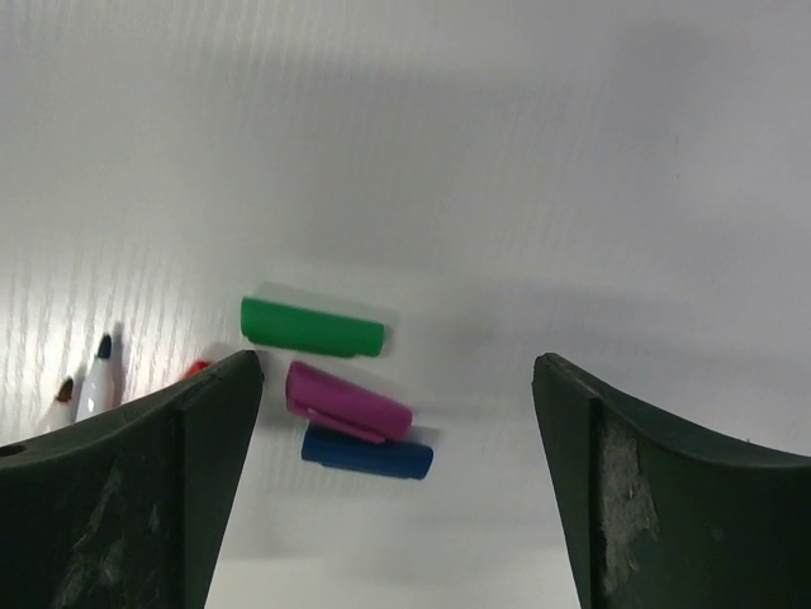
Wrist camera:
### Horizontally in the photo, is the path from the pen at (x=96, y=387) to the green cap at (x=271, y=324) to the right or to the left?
right

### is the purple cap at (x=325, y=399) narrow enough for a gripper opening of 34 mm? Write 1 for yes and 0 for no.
1

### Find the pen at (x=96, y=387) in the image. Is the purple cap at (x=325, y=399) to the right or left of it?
right

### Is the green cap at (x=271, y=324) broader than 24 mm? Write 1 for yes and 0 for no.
0

